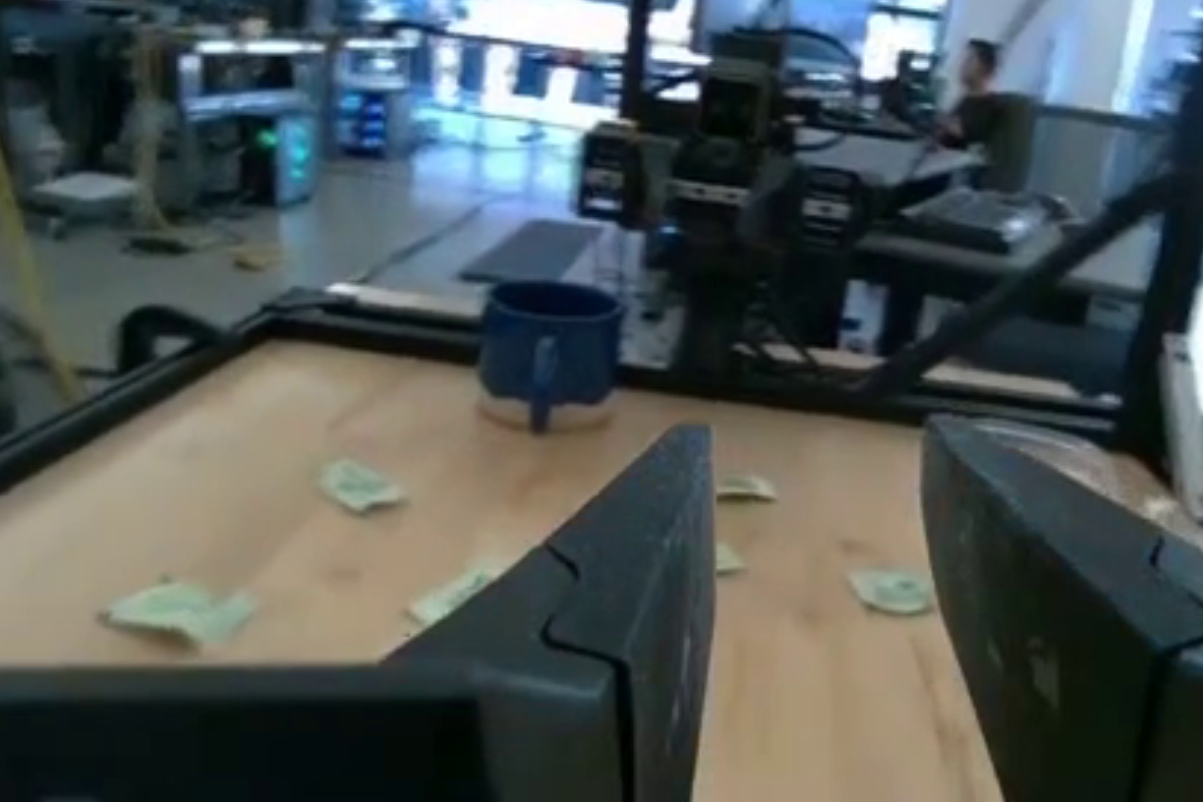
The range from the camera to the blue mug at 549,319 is 0.65 m.
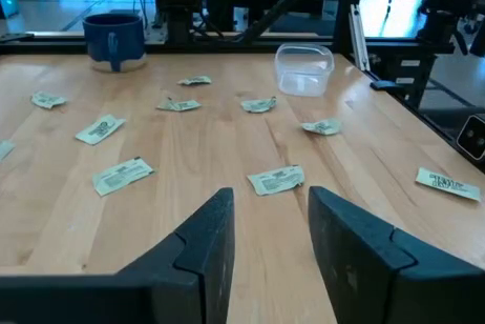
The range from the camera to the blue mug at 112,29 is 0.57 m.
